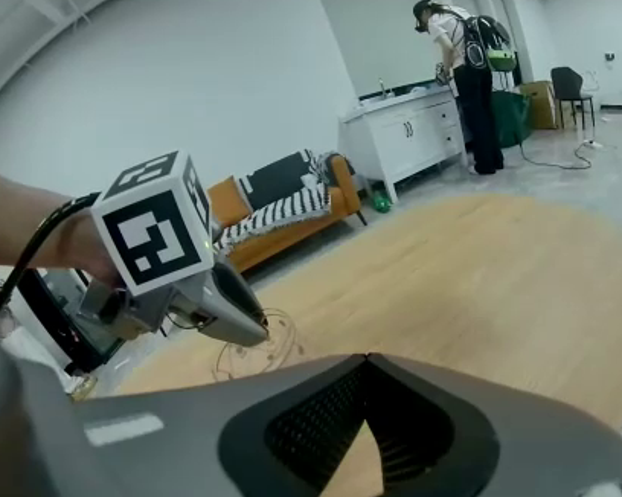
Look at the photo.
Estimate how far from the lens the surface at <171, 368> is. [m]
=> The depth is 0.385 m.
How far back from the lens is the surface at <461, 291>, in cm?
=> Its depth is about 23.7 cm.
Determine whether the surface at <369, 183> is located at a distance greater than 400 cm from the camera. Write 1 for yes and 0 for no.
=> 0
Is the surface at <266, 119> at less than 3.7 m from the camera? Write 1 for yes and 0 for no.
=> 1
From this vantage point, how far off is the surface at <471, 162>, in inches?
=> Roughly 71.0 in from the viewpoint.
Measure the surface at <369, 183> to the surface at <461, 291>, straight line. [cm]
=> roughly 202.9 cm
